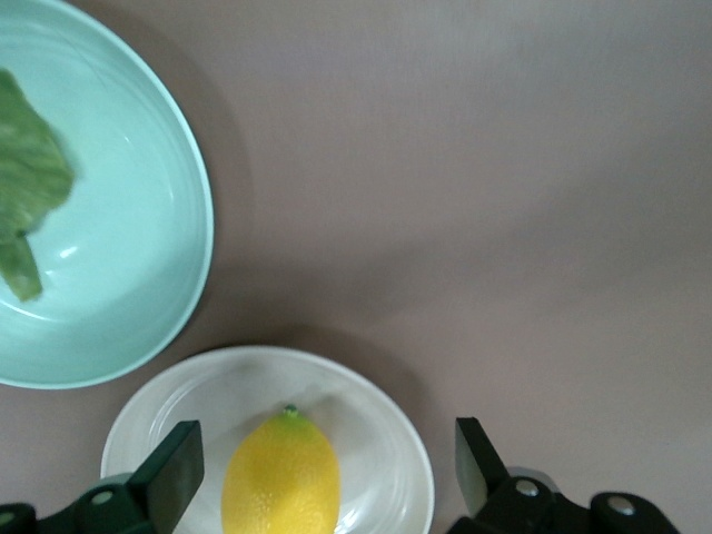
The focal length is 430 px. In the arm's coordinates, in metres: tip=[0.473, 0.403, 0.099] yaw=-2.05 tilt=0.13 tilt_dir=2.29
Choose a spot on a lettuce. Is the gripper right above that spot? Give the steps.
Lettuce: pixel (28, 189)
Going straight down, the gripper lands at: (347, 326)
Gap right in the image ~ -0.176 m
Gap up in the image ~ 0.085 m
Image right, in the arm's axes = (cos(yaw), sin(yaw)) = (cos(-2.05), sin(-2.05)) = (-0.461, -0.887)
Image up, in the arm's axes = (-sin(yaw), cos(yaw)) = (0.887, -0.461)
Move = gap right * image right + gap up * image up = -0.176 * (-0.461, -0.887) + 0.085 * (0.887, -0.461) = (0.157, 0.117) m
Target = tip + move = (0.473, 0.403) + (0.157, 0.117) = (0.630, 0.520) m
Distance to move = sqrt(0.157**2 + 0.117**2) = 0.196 m
Lined up (within 0.02 m)? 0.196 >= 0.02, so no
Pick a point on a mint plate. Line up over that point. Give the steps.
Mint plate: pixel (134, 257)
Going straight down, the gripper lands at: (347, 326)
Gap right in the image ~ -0.126 m
Gap up in the image ~ 0.044 m
Image right, in the arm's axes = (cos(yaw), sin(yaw)) = (cos(-2.05), sin(-2.05)) = (-0.461, -0.887)
Image up, in the arm's axes = (-sin(yaw), cos(yaw)) = (0.887, -0.461)
Move = gap right * image right + gap up * image up = -0.126 * (-0.461, -0.887) + 0.044 * (0.887, -0.461) = (0.097, 0.091) m
Target = tip + move = (0.473, 0.403) + (0.097, 0.091) = (0.570, 0.494) m
Distance to move = sqrt(0.097**2 + 0.091**2) = 0.133 m
Lined up to begin with (within 0.02 m)? 0.133 >= 0.02, so no
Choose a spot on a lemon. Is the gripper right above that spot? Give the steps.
Lemon: pixel (280, 480)
Going straight down, the gripper lands at: (347, 326)
Gap right in the image ~ -0.033 m
Gap up in the image ~ -0.066 m
Image right, in the arm's axes = (cos(yaw), sin(yaw)) = (cos(-2.05), sin(-2.05)) = (-0.461, -0.887)
Image up, in the arm's axes = (-sin(yaw), cos(yaw)) = (0.887, -0.461)
Move = gap right * image right + gap up * image up = -0.033 * (-0.461, -0.887) + (-0.066) * (0.887, -0.461) = (-0.043, 0.060) m
Target = tip + move = (0.473, 0.403) + (-0.043, 0.060) = (0.430, 0.463) m
Distance to move = sqrt((-0.043)**2 + 0.060**2) = 0.074 m
Lined up (within 0.02 m)? 0.074 >= 0.02, so no
